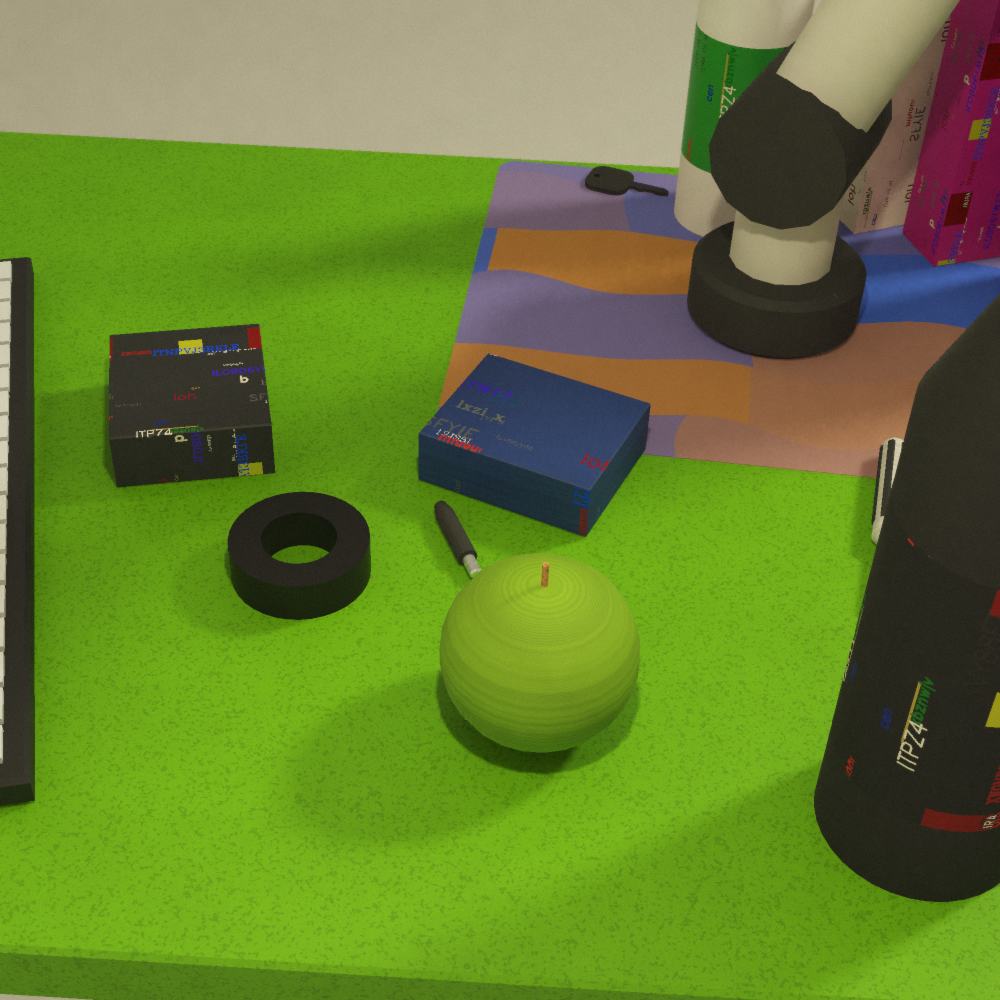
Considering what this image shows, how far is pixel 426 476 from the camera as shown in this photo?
720 mm

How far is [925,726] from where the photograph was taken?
0.51 meters

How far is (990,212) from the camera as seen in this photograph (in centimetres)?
86.4

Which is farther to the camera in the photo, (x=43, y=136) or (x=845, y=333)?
(x=43, y=136)

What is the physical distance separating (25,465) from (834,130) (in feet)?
1.29

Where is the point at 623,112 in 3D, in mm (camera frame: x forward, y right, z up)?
(2917, 228, 715)

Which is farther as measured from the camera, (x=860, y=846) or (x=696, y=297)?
(x=696, y=297)

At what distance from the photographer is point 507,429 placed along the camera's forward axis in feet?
2.33

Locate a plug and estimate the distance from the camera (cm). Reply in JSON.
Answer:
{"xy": [457, 537], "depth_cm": 68.3}

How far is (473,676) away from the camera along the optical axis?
1.866 feet

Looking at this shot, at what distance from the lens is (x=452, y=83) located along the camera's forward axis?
2.98m

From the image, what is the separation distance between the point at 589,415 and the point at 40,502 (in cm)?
24.9

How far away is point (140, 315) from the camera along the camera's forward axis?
32.20 inches

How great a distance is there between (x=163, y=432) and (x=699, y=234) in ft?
1.14

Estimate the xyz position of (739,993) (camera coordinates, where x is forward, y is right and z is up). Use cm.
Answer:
(52.9, 8.0, -16.5)

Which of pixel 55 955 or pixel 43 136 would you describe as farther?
pixel 43 136

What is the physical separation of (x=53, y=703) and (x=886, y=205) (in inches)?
21.33

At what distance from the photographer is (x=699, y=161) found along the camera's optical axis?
0.87 meters

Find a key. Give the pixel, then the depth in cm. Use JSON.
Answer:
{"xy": [617, 182], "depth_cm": 93.2}
